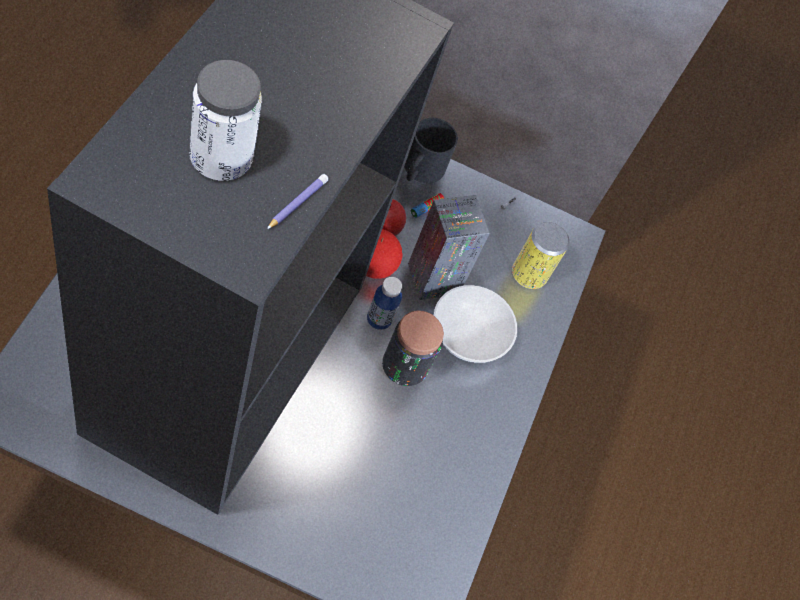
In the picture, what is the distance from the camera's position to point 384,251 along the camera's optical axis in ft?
6.039

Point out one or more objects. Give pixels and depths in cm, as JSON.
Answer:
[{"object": "box", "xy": [448, 246], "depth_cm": 175.2}, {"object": "can", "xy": [540, 255], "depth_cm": 186.1}]

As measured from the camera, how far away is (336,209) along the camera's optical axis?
1554 mm

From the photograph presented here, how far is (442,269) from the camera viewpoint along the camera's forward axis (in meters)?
1.817

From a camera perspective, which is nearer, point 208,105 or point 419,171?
point 208,105

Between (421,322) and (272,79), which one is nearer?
(272,79)

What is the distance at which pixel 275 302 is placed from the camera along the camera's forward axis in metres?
1.463

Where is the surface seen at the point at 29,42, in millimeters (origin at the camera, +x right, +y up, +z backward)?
(-988, 687, -2987)

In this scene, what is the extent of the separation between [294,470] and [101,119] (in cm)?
154.0

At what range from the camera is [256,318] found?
1.123m

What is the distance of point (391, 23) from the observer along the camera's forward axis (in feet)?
4.315

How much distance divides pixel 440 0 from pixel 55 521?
1.351 meters

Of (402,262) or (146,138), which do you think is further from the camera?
(402,262)

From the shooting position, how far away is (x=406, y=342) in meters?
1.706

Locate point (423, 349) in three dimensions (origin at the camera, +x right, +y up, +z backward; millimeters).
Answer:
(36, -75, -1707)

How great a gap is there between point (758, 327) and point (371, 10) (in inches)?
79.20

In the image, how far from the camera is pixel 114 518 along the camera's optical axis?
7.938ft

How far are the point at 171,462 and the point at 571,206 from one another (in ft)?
4.148
